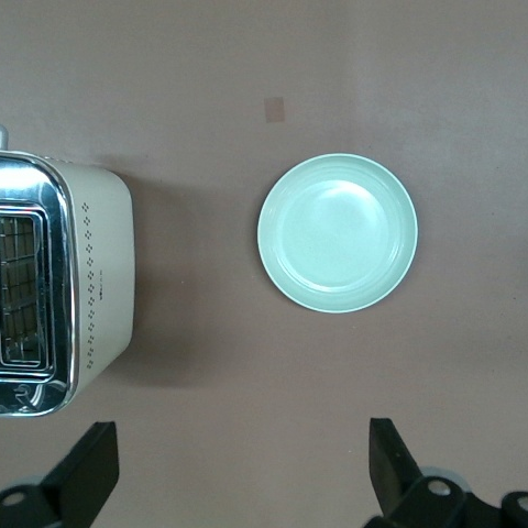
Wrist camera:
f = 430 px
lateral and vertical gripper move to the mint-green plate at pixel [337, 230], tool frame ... 0.092m to the right, then 0.077m up
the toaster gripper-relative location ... 0.226m to the left, then 0.046m up, then 0.245m forward
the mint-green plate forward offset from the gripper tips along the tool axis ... 0.390m
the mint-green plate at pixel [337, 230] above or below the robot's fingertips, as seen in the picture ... above
